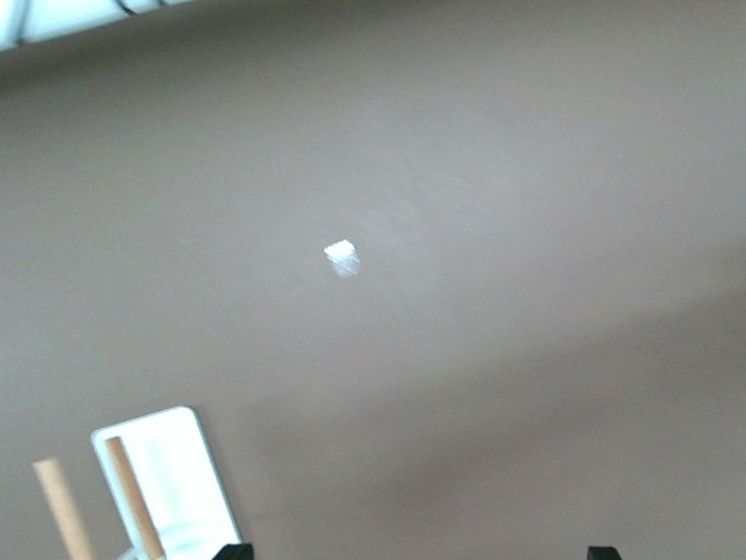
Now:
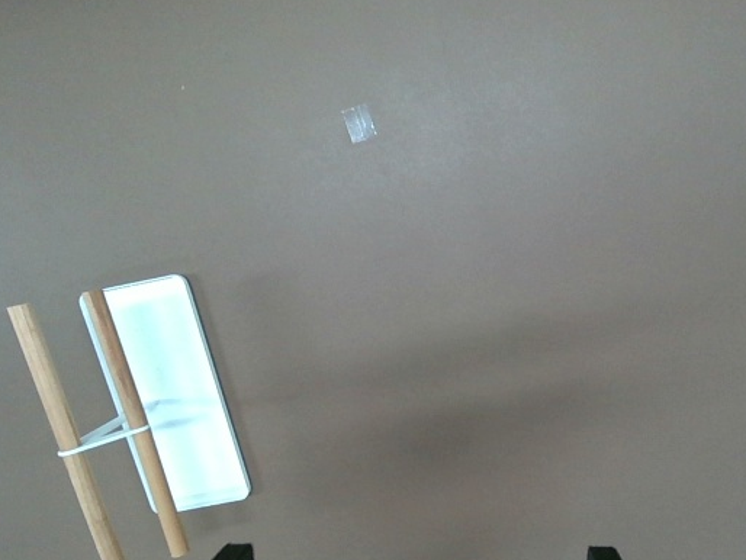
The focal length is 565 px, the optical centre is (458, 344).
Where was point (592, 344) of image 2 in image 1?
[572, 434]
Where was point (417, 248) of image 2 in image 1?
[403, 363]
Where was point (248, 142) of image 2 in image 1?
[244, 283]
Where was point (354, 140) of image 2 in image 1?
[339, 272]
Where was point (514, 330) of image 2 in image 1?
[499, 428]
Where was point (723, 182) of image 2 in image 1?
[671, 280]
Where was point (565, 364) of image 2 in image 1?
[549, 455]
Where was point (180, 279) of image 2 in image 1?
[188, 409]
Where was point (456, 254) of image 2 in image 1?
[439, 365]
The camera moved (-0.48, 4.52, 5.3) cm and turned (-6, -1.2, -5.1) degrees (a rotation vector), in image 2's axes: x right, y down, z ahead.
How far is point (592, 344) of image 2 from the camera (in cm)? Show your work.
Match in image 1: (572, 434)
Lens distortion: small
Without the rotation = (572, 434) rotated by (6, 1.2, 5.1) degrees = (577, 385)
Disparity in y = 385 − 344 = 41 px
Pixels from centre = 385 − 344 = 41 px
Depth = (focal length × move down − pixels from centre × move ahead) / disparity = (565 × 4.52 − 41 × 5.3) / 41 = (2553.8 − 217.3) / 41 = 2336.5 / 41 = 57.0 cm
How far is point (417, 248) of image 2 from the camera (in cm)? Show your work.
Match in image 1: (403, 363)
Lens distortion: small
Without the rotation = (403, 363) rotated by (6, 1.2, 5.1) degrees = (416, 299)
Disparity in y = 299 − 248 = 51 px
Pixels from centre = 299 − 344 = -45 px
Depth = (focal length × move down − pixels from centre × move ahead) / disparity = (565 × 4.52 − (-45) × 5.3) / 51 = (2553.8 − (-238.5)) / 51 = 2792.3 / 51 = 54.8 cm
